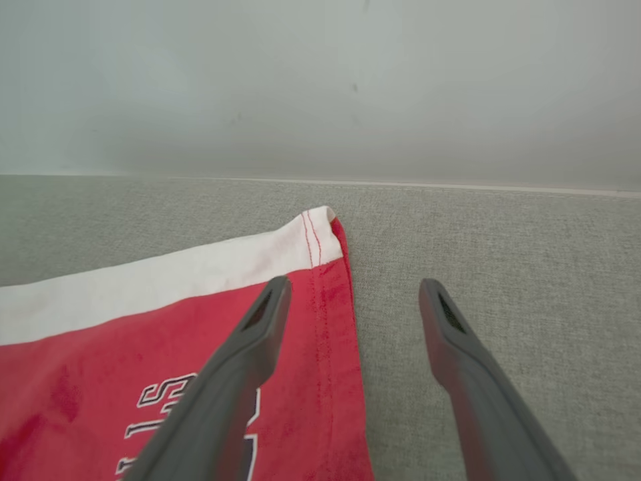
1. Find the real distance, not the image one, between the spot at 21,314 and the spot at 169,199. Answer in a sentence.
I'd say 11.8 cm.
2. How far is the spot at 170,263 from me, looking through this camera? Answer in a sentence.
The spot at 170,263 sits about 22.8 cm away.
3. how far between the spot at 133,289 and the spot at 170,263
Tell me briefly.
~2.7 cm
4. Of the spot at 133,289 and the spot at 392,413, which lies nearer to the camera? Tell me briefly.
The spot at 392,413, by the look of it.
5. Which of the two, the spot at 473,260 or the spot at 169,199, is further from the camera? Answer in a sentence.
The spot at 169,199 is the more distant one.
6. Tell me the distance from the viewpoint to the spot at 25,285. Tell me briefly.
Around 24.3 cm.
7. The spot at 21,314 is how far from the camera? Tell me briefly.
Roughly 22.6 cm.
